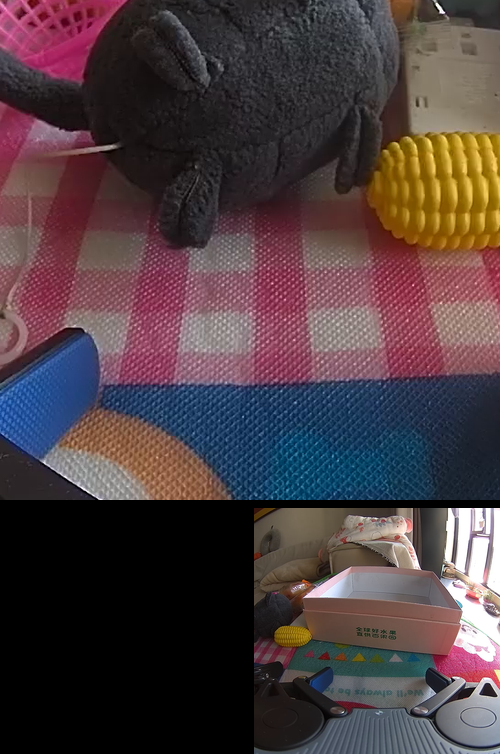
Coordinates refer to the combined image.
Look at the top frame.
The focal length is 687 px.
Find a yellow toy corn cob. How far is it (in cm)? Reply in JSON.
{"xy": [483, 191], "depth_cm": 16.8}
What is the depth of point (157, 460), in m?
0.13
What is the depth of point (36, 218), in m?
0.19
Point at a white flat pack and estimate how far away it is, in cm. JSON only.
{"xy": [478, 76], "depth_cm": 22.3}
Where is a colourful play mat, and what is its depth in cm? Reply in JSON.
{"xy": [308, 305], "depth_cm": 16.7}
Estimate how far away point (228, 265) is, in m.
0.18
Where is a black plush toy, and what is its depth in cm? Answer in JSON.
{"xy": [236, 85], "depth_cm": 15.7}
